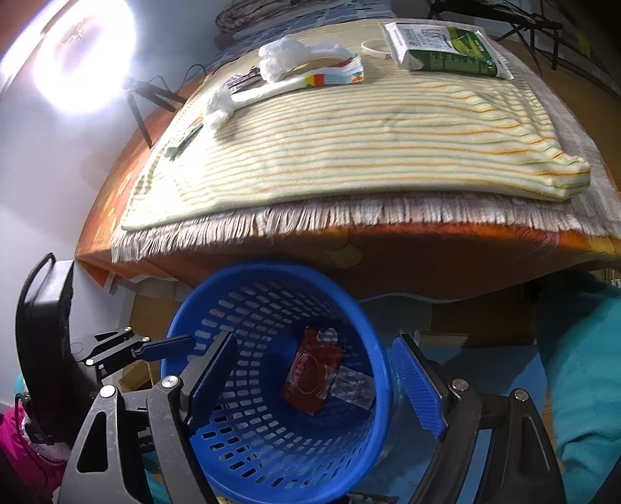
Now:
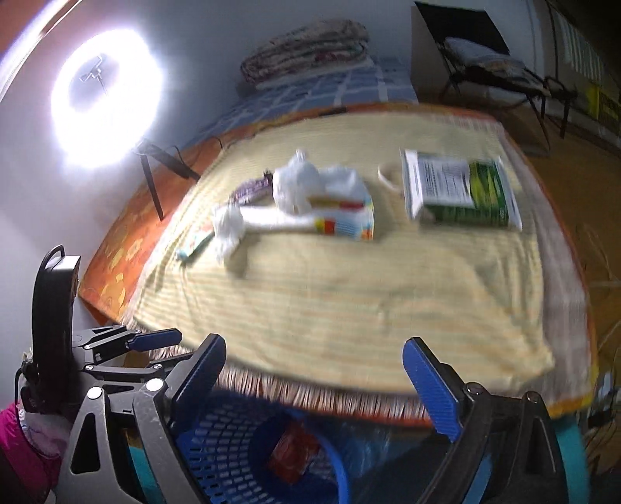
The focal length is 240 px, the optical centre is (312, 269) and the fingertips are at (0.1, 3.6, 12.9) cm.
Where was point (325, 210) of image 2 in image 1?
[313, 70]
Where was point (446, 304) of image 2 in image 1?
[453, 116]
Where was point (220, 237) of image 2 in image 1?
[209, 114]
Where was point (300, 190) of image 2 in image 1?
[286, 52]
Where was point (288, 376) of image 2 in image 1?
[288, 199]
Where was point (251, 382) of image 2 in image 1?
[243, 223]
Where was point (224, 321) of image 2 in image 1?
[215, 179]
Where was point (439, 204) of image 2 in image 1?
[424, 50]
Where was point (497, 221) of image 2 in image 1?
[486, 67]
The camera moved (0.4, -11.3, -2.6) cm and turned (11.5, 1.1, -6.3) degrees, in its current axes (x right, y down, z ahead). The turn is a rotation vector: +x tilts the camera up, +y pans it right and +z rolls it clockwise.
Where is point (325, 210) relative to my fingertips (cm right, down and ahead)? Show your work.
Match in image 1: (313, 70)
Lens distortion: too large to triangulate
Estimated depth ~ 26.6 cm
Right of the camera ~ 1.5 cm
Down from the camera ~ -6.8 cm
From the fingertips = (right, down, depth) - fingertips = (1.5, -6.8, 26.6) - (0.1, 3.6, 12.9) = (1.4, -10.4, 13.7) cm
Between the fingers? no
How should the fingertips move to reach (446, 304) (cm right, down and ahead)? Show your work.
Match in image 1: (453, 116)
Lens distortion: too large to triangulate
Estimated depth ~ 18.8 cm
Right of the camera ~ 11.9 cm
Down from the camera ~ 3.1 cm
From the fingertips = (right, down, depth) - fingertips = (11.9, 3.1, 18.8) - (0.1, 3.6, 12.9) = (11.8, -0.5, 5.9) cm
Between the fingers? no
